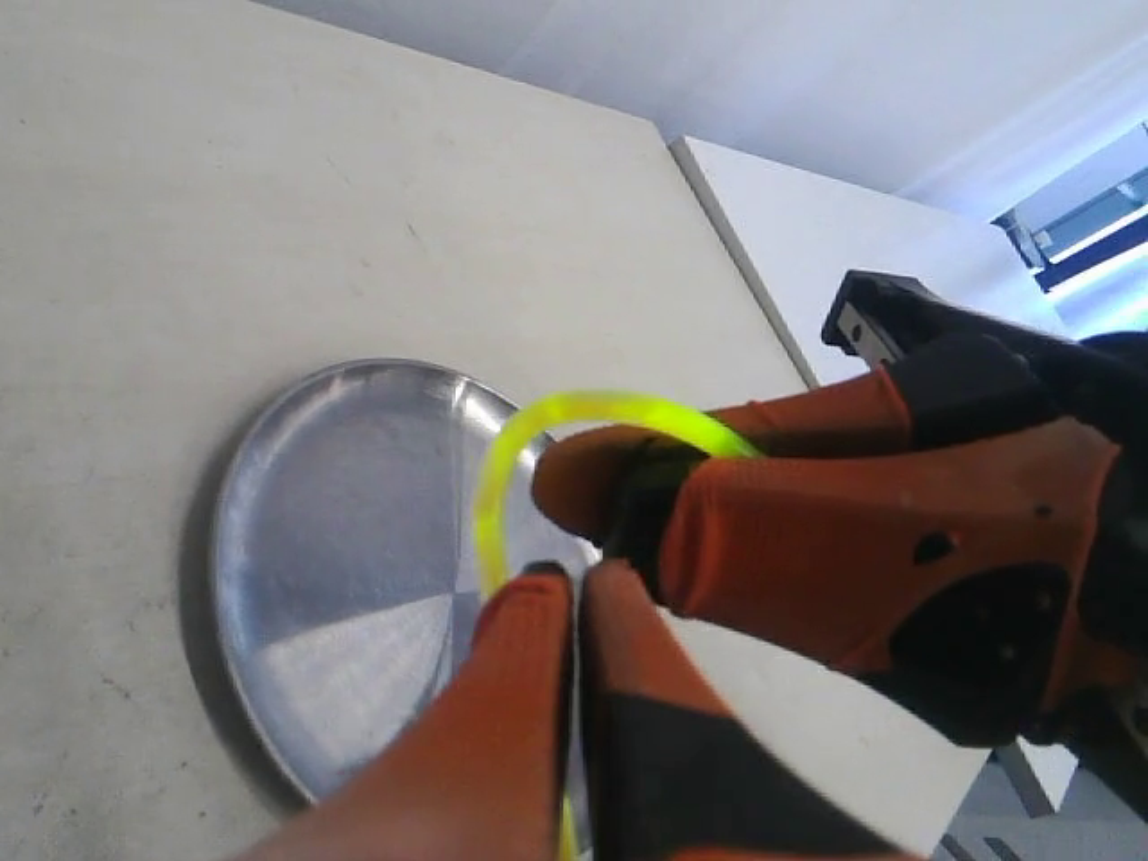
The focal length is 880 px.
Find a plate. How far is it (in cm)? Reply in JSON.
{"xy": [345, 565], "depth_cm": 42.7}
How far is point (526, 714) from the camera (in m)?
0.079
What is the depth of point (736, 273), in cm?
95.3
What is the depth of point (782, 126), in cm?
125.7
